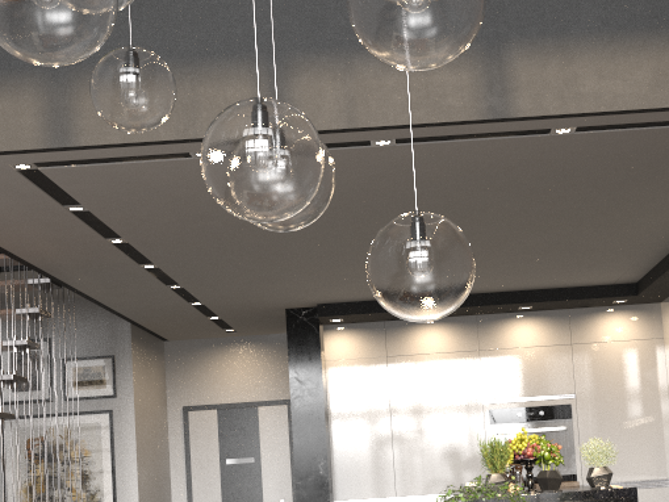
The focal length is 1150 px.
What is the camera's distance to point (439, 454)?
8.94 m

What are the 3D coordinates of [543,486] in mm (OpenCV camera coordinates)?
(1099, 1239, 5909)

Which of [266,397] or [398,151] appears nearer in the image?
[398,151]

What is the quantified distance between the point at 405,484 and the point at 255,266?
2.65 meters

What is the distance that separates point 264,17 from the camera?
15.4ft

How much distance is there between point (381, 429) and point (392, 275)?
22.2ft

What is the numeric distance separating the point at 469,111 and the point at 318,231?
6.39 ft

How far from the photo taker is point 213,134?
86.8 inches

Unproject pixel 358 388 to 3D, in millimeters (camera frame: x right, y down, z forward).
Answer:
(189, 1094, 9097)

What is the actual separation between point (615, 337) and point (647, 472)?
1.10 meters

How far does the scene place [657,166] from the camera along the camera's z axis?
211 inches

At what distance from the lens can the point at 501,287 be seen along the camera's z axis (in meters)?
8.50

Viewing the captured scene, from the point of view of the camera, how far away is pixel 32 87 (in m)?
4.70

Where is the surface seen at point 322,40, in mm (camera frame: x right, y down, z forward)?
(-40, -819, 4655)

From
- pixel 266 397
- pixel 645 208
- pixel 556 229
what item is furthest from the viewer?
pixel 266 397

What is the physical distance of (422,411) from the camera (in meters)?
9.02

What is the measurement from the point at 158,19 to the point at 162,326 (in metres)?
5.05

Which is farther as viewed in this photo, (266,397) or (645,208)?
(266,397)

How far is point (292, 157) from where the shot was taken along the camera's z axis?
7.12 feet

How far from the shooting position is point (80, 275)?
719 centimetres

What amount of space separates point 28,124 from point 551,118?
2050 millimetres

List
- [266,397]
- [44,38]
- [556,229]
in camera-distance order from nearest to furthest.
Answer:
[44,38], [556,229], [266,397]

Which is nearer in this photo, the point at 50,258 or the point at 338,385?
the point at 50,258
